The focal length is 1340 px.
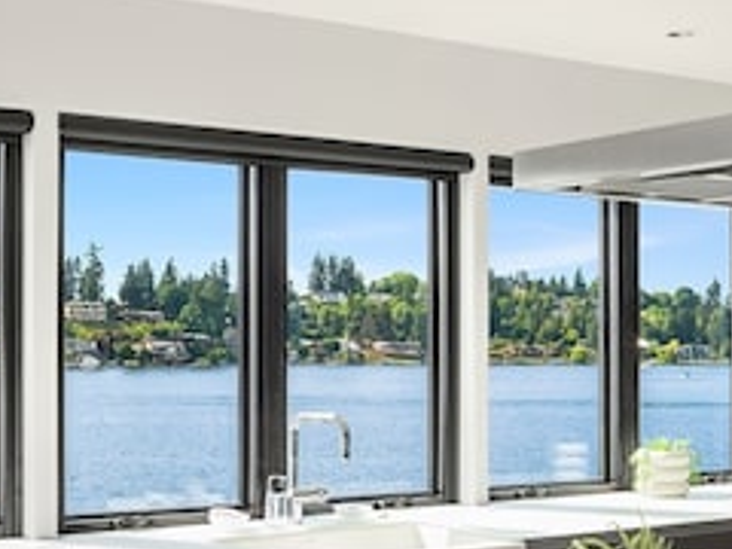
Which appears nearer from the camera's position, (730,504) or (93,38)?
(93,38)

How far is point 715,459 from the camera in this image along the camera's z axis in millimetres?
5678

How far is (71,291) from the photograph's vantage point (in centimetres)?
419

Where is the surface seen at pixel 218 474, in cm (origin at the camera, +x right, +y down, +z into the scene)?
(-49, 66, 440)

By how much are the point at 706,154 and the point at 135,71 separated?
2.27 metres

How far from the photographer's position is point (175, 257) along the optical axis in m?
4.38

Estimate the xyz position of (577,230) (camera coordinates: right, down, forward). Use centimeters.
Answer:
(84, -17, 534)

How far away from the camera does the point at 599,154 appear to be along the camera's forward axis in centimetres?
258

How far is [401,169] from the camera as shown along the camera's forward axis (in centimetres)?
479

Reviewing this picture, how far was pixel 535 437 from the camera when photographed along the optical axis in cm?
515

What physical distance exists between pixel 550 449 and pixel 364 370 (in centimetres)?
91

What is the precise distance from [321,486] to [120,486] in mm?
675

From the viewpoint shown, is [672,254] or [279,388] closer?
[279,388]

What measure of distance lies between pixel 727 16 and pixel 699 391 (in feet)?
5.88

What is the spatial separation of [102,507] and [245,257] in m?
0.96

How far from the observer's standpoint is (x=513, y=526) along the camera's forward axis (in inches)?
170

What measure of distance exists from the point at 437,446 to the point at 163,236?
129 centimetres

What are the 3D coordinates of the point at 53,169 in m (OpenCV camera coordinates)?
(-0.94, -0.31, 4.04)

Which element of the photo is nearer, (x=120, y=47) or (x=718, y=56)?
(x=120, y=47)

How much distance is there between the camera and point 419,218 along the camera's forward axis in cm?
493

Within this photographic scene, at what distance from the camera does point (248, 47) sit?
14.4 feet
